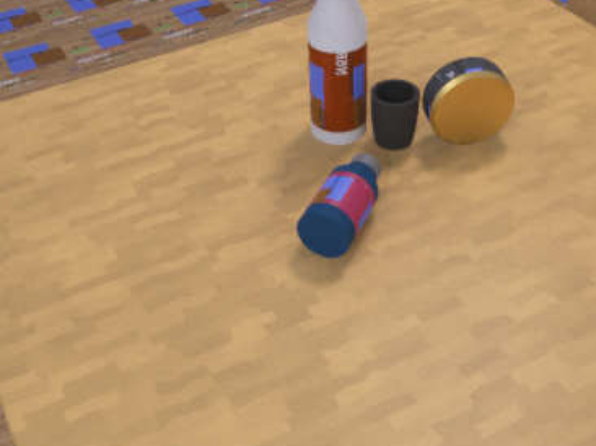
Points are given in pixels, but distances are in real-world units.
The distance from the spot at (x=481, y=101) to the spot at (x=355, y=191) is 17 centimeters.
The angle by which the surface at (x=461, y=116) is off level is 90 degrees.
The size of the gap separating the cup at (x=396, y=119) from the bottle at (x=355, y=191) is 6 centimeters.
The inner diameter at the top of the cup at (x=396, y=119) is 4 centimeters.
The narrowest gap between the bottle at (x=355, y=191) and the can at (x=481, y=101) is 8 centimeters.
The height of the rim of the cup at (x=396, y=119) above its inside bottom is 5 centimeters.
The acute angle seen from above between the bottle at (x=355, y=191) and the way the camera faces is 27 degrees.
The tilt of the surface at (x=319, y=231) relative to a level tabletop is 90 degrees.
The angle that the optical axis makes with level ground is 42 degrees.
